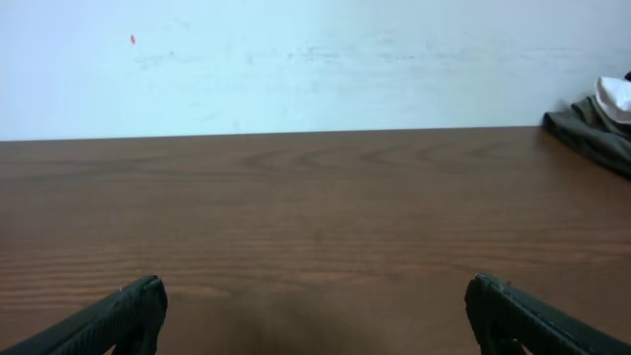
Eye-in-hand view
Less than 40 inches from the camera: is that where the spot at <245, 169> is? yes
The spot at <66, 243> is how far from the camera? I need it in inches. It's about 14.4 inches away.
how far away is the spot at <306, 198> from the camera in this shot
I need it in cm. About 44.8 centimetres.
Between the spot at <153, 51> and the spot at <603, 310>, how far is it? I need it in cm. Around 66.7 centimetres, point to point.
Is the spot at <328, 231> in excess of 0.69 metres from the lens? no
